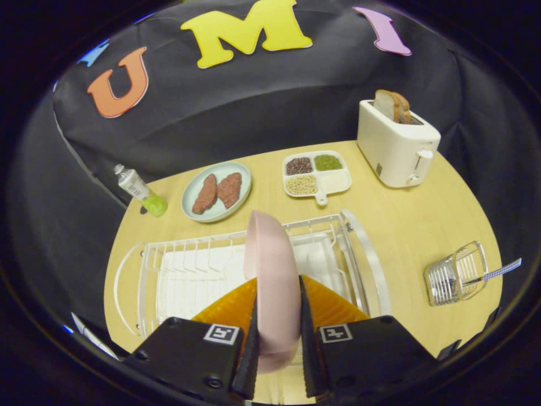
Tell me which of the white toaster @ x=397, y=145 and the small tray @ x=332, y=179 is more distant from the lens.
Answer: The small tray.
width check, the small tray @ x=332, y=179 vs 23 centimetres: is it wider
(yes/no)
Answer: No.
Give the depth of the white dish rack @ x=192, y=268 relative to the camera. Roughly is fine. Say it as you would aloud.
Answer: Thirty-four centimetres.
